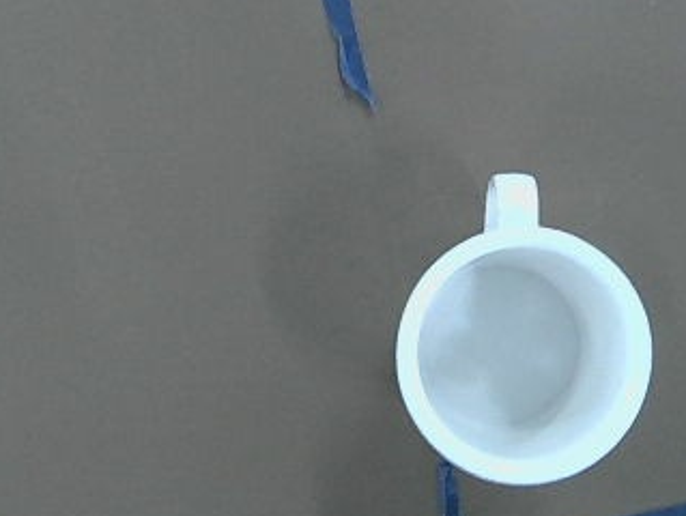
camera-nearest of point (502, 82) and point (504, 459): Point (504, 459).
depth of point (551, 147): 14.3 inches.
point (570, 428) depth value: 12.6 inches.
depth of point (596, 50): 14.4 inches.
camera-to-point (192, 166) distance: 14.5 inches.
distance from camera to point (409, 433): 14.1 inches.
point-to-point distance point (502, 82)–point (192, 166): 4.6 inches.
